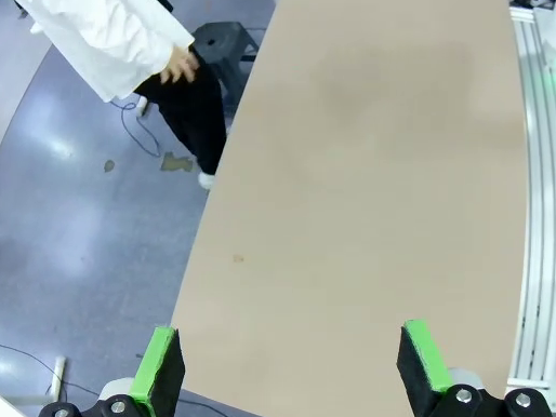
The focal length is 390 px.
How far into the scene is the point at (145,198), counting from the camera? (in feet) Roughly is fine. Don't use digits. seven feet
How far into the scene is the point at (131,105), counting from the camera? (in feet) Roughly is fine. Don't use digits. eight feet
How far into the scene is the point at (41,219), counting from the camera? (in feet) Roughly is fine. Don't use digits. seven feet
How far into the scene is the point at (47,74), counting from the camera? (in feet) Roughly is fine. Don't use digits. ten feet
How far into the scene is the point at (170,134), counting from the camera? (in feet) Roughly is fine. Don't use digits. seven feet
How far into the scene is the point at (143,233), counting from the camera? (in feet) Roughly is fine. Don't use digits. six feet
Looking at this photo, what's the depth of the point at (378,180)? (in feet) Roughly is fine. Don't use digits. two feet
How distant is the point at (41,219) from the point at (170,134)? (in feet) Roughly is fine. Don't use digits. three feet
